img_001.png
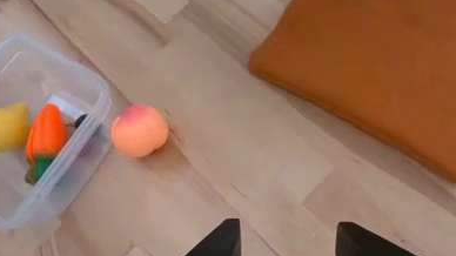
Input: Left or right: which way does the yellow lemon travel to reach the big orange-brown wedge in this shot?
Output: Right.
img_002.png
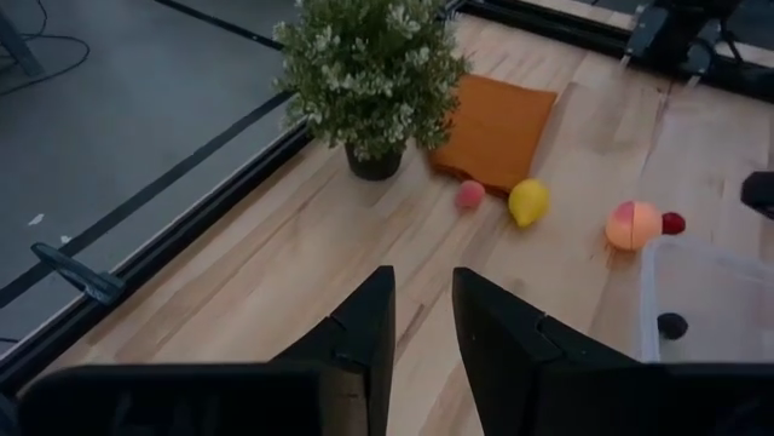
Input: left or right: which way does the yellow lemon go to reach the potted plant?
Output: Left.
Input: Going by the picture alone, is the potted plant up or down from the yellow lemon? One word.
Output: Up.
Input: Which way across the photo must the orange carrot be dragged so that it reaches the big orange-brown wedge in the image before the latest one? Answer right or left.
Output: Right.
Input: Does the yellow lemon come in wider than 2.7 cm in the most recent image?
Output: Yes.
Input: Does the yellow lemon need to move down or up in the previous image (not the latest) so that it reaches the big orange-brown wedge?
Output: Up.
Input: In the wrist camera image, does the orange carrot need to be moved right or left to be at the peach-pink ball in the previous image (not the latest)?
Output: Right.
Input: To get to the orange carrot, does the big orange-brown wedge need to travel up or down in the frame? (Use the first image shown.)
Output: Down.
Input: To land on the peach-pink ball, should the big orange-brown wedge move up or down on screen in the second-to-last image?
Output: Down.
